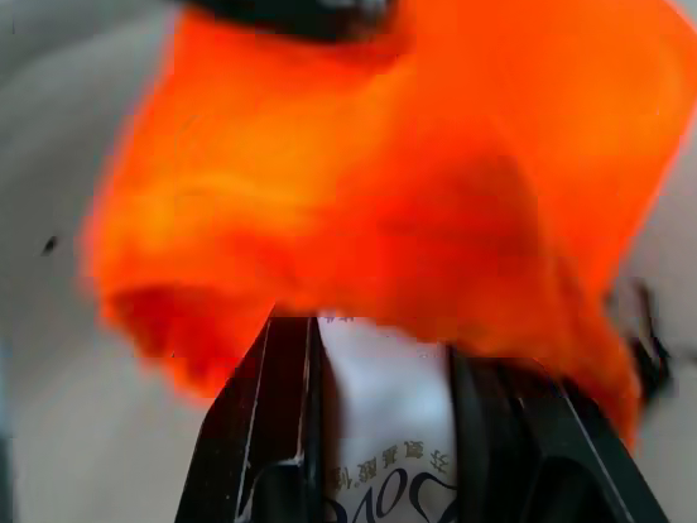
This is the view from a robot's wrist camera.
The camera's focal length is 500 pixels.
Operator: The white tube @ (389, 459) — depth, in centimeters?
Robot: 7.0 centimeters from the camera.
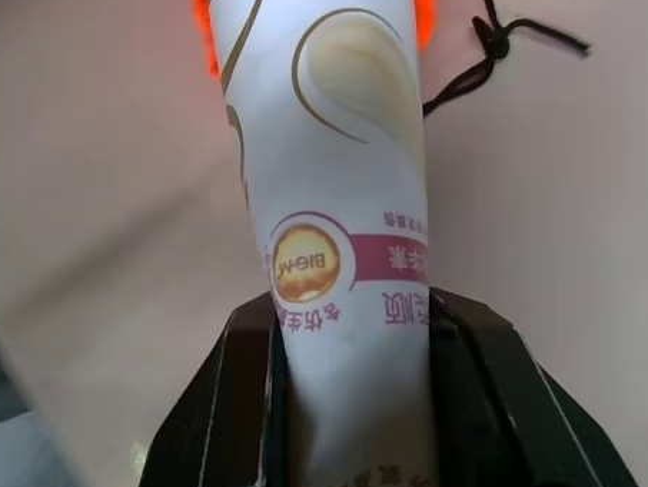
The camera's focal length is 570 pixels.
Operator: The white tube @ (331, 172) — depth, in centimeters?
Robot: 7.3 centimeters from the camera.
